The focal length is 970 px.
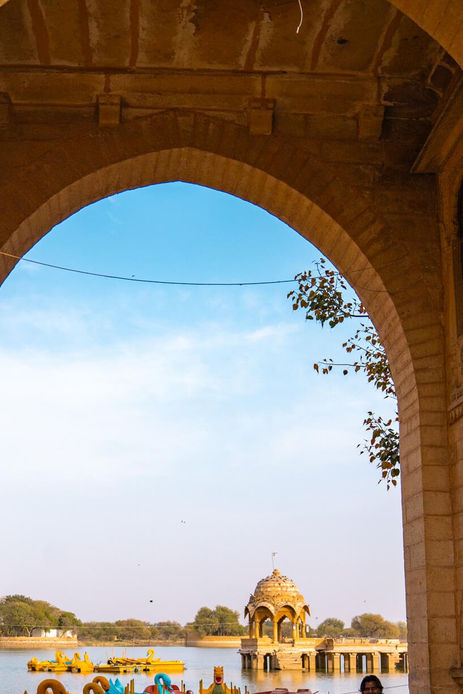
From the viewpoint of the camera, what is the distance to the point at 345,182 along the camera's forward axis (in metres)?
10.2

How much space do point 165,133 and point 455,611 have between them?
5527 millimetres

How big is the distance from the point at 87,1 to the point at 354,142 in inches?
120

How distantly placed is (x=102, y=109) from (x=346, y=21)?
8.34 ft

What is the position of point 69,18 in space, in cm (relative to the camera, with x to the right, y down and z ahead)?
(-148, -298, 910)

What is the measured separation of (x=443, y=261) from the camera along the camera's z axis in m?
9.78

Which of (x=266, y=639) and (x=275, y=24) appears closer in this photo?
(x=275, y=24)

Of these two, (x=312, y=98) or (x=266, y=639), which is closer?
(x=312, y=98)

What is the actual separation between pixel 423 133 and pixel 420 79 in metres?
0.64

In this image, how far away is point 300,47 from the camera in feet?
31.4

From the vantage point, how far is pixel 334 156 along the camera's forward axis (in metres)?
10.3

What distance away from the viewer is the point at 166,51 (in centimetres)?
963

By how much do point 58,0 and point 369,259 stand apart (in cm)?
377

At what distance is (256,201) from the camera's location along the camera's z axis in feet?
35.9

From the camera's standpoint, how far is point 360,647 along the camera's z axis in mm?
74528

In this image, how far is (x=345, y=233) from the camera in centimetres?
1000

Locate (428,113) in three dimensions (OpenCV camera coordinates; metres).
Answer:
(2.00, -2.36, 10.31)

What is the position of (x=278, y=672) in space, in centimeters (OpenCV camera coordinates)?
(378, 2596, 7615)

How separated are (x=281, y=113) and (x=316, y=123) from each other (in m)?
0.37

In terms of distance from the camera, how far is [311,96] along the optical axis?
33.3ft
